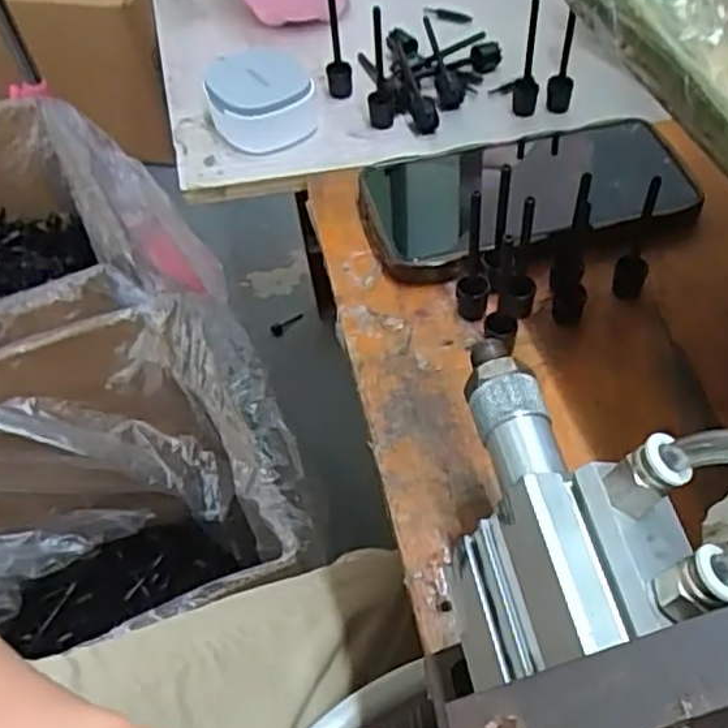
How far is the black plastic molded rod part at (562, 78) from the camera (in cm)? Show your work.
Edges: (573, 11), (554, 114)
Real size ≈ 6.0 cm
Size in pixels = √((573 − 554)² + (114 − 11)²) = 105 px
Focal length ≈ 770 px
Distance = focal length × real size ÷ size in pixels = 770 × 6.0 ÷ 105 = 44.0 cm
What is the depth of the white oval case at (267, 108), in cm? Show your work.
Edges: (206, 100), (317, 100)
Real size ≈ 6.2 cm
Size in pixels = 317 − 206 = 111 px
Distance = focal length × real size ÷ size in pixels = 770 × 6.2 ÷ 111 = 43.0 cm
